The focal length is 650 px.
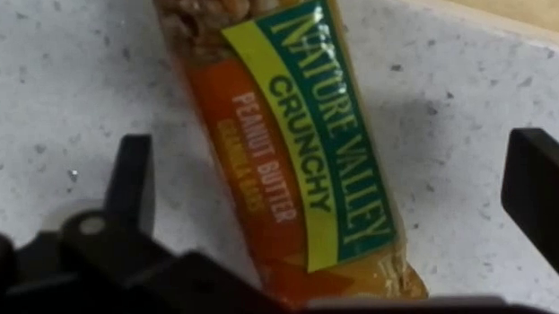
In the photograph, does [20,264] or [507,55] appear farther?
[507,55]

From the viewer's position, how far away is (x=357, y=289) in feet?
0.58

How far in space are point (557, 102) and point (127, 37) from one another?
117mm

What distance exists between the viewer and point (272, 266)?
0.17 meters

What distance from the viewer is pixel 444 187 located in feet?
0.63

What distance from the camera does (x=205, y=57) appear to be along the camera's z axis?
14.9 cm

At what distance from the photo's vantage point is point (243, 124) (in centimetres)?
15.5

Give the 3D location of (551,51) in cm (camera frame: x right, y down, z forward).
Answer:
(7.1, -2.8, 17.9)

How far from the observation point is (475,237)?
0.20 meters

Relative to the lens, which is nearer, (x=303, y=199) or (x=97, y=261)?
(x=97, y=261)

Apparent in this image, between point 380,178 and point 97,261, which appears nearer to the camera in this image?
point 97,261

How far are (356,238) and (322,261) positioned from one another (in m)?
0.01

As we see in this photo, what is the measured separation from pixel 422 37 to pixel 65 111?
9.9 cm

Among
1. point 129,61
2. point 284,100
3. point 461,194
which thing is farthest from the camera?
point 461,194

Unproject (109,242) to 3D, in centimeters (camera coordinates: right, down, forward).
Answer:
(-2.8, 1.4, 10.6)

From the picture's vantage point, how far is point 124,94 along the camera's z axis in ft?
0.58

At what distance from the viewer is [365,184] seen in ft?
0.54

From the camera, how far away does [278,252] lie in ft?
0.55

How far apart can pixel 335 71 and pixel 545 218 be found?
5.5 centimetres

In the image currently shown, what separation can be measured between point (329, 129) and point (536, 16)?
8.50 inches

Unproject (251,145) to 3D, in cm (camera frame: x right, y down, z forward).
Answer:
(-0.7, -0.3, 15.7)

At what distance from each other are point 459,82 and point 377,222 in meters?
0.04

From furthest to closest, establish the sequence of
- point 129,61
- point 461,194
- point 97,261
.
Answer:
point 461,194 > point 129,61 > point 97,261
